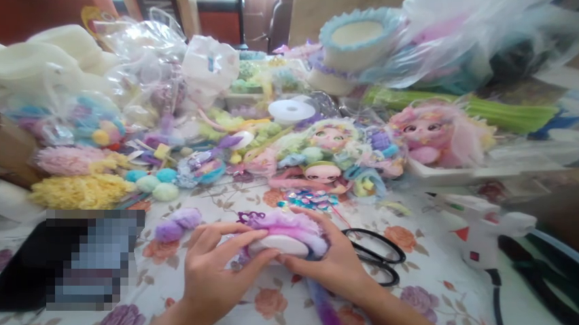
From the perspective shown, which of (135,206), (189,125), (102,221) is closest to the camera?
(102,221)

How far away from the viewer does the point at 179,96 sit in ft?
1.604

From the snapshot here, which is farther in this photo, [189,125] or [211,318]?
[189,125]

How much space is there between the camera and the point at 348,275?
0.674 ft

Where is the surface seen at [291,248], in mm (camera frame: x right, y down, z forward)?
(3, 124, 217)

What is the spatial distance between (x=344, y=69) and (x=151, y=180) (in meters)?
0.478

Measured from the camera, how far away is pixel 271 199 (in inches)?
14.24

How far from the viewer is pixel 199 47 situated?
508 millimetres

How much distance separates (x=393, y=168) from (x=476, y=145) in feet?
0.384

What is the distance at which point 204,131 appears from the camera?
436mm

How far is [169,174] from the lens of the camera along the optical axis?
34.0 cm

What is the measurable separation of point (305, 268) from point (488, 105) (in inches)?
20.91

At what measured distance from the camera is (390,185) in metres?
0.411

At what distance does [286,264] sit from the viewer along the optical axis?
208 mm

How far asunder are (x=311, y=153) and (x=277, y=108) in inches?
6.20

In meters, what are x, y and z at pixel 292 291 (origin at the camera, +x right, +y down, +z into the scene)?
(0.005, 0.215, 0.234)

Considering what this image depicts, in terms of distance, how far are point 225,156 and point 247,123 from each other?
0.095 metres

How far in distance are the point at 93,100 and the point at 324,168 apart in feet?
1.403

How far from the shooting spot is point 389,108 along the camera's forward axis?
0.499m

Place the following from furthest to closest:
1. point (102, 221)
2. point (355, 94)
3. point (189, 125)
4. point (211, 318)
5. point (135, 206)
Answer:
point (355, 94) → point (189, 125) → point (135, 206) → point (102, 221) → point (211, 318)

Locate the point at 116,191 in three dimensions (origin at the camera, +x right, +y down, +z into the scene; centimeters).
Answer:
(-26.6, 5.6, 29.0)

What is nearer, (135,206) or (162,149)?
(135,206)

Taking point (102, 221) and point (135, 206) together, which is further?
point (135, 206)
